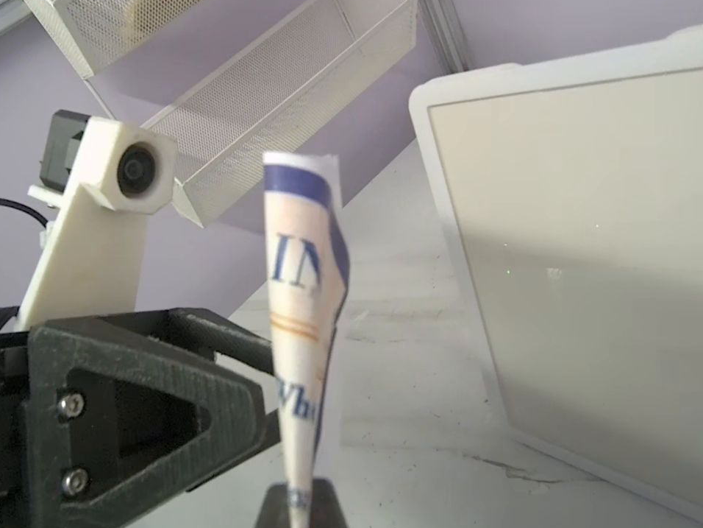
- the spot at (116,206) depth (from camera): 181 millimeters
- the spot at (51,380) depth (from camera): 144 millimeters
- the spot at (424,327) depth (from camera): 446 millimeters
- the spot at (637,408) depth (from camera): 263 millimeters
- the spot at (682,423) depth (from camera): 250 millimeters
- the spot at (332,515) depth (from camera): 86 millimeters
